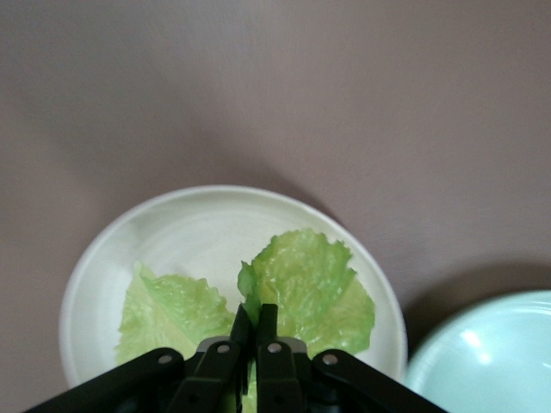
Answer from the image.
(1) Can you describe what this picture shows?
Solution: A black gripper reaches over green lettuce leaves on a whitish plate, with part of a pale aqua dish beside it on a plain greyish-brown surface.
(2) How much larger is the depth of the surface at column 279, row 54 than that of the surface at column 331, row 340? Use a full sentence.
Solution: The surface at column 279, row 54 is more remote from the camera than the surface at column 331, row 340 by 4.7 cm.
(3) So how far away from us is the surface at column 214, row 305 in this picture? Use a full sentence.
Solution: In camera coordinates, the surface at column 214, row 305 has a depth of 19.7 cm.
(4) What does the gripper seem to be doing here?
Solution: It seems to be picking up or placing a leaf on a plate.
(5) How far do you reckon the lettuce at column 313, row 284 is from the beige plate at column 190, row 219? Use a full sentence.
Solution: distance from the lettuce at column 313, row 284 to the beige plate at column 190, row 219 is roughly 9.6 cm
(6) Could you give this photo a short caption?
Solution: Gripper over leafy greens
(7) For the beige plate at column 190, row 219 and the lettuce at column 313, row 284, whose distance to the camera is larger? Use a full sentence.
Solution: Of the two, the beige plate at column 190, row 219 and the lettuce at column 313, row 284, the farther is the beige plate.
